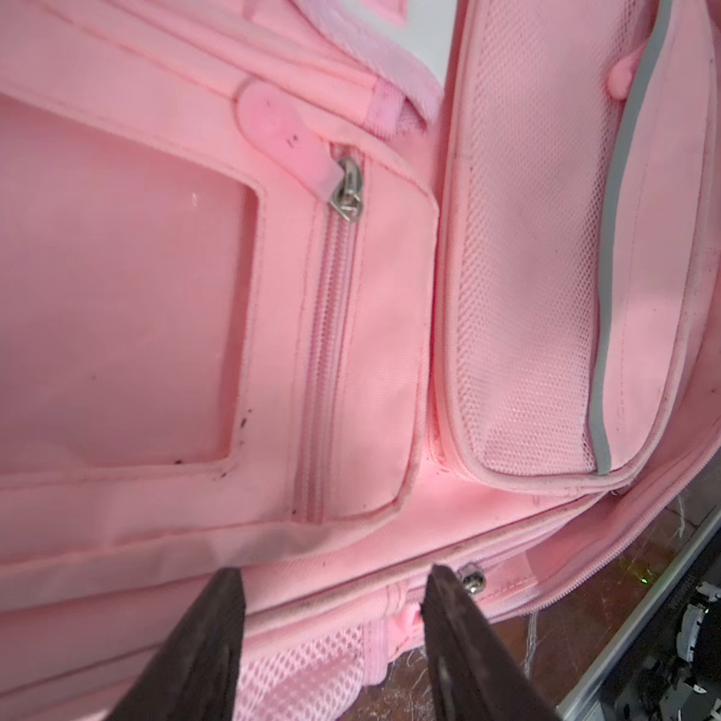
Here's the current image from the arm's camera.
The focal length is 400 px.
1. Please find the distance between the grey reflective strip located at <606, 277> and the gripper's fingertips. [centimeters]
16 centimeters
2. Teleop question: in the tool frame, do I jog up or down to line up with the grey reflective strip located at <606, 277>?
up
